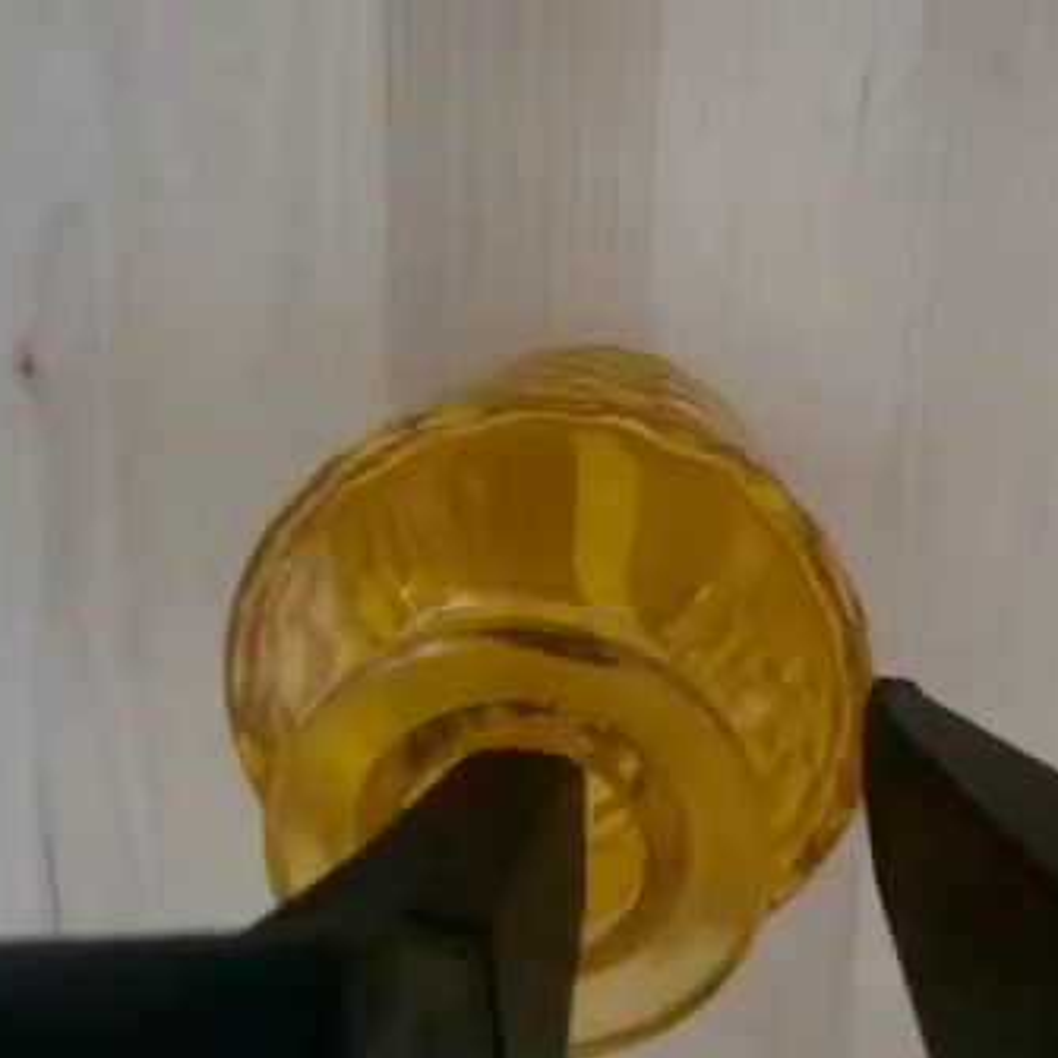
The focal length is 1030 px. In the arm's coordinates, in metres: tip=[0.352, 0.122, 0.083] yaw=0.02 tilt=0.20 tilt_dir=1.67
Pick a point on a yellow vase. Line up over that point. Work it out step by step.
Yellow vase: at (544, 579)
Spot straight below the gripper: (724, 746)
Gap right in the picture ~ -0.018 m
Gap up in the picture ~ 0.019 m
Picture right, in the arm's axes = (cos(yaw), sin(yaw)) = (cos(0.02), sin(0.02)) = (1.000, 0.020)
Picture up, in the arm's axes = (-sin(yaw), cos(yaw)) = (-0.020, 1.000)
Move = gap right * picture right + gap up * picture up = -0.018 * (1.000, 0.020) + 0.019 * (-0.020, 1.000) = (-0.018, 0.019) m
Target = tip + move = (0.352, 0.122) + (-0.018, 0.019) = (0.334, 0.141) m
Distance to move = sqrt((-0.018)**2 + 0.019**2) = 0.026 m
Lined up before the move (within 0.02 m)? 0.026 >= 0.02, so no
